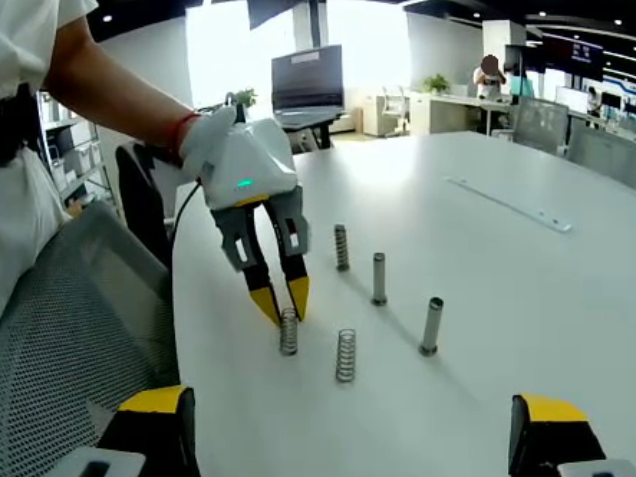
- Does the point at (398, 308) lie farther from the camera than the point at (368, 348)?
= yes
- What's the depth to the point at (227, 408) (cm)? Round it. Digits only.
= 21
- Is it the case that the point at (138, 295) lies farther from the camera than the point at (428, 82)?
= no
